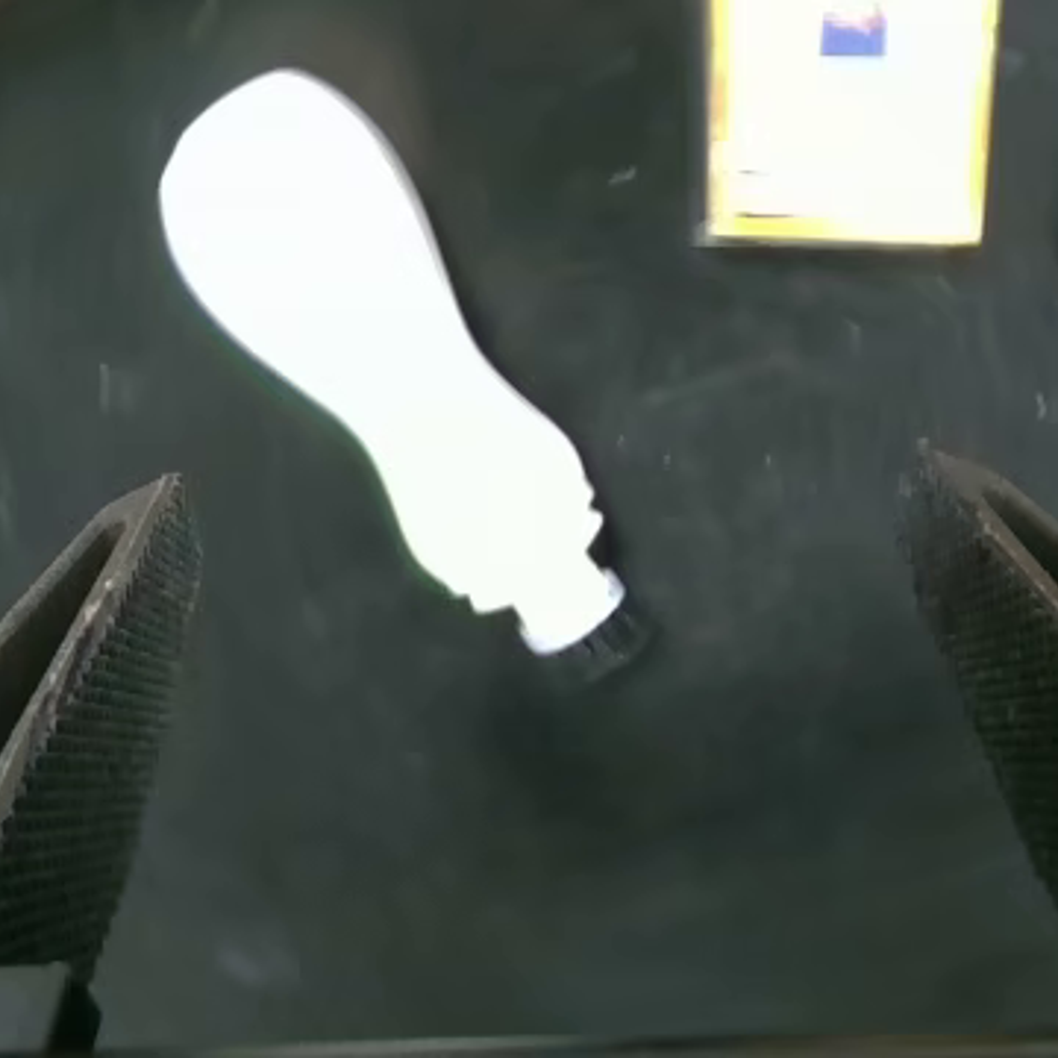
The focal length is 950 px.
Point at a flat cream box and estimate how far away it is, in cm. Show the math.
Location: (850, 119)
Opposite edges: (708, 121), (990, 125)
Size in pixels = √((990 − 708)² + (125 − 121)²) = 282 px
Real size ≈ 6.4 cm
Depth = focal length × real size ÷ size in pixels = 950 × 6.4 ÷ 282 = 21.6 cm
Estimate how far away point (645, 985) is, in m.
0.24
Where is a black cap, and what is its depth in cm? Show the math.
Location: (598, 645)
Opposite edges: (556, 683), (643, 618)
Size in pixels = √((643 − 556)² + (683 − 618)²) = 109 px
Real size ≈ 2.7 cm
Depth = focal length × real size ÷ size in pixels = 950 × 2.7 ÷ 109 = 23.5 cm
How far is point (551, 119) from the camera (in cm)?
22.7
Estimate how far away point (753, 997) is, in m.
0.25
